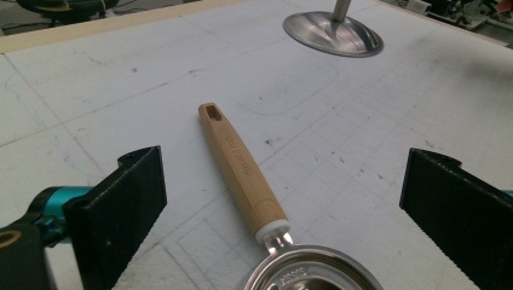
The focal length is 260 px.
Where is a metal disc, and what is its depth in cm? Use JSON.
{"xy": [344, 39], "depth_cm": 36.3}
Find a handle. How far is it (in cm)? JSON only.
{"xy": [259, 206], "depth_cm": 14.4}
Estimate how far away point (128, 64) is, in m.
0.261
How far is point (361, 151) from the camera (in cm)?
21.3
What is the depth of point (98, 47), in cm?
27.6
